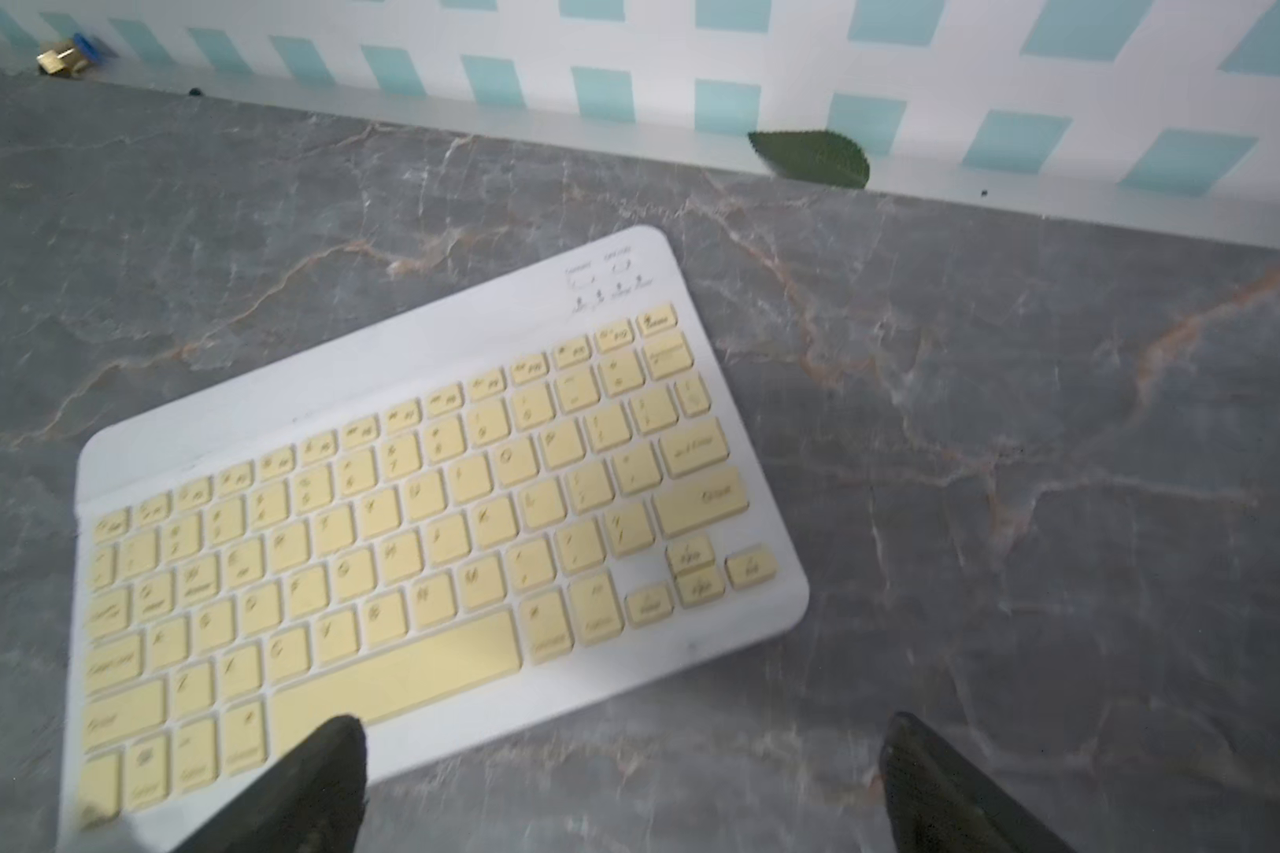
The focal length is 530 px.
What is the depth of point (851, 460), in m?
0.177
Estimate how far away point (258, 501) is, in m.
0.200
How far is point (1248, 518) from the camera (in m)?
0.156
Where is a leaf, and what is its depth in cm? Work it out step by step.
Pixel: (805, 155)
Endpoints: (752, 147), (869, 163)
Size in pixels = √((869 - 752)² + (163 - 147)²) = 118 px
Real size ≈ 5.3 cm
Depth = focal length · real size / size in pixels = 530 · 5.3 / 118 = 23.8 cm
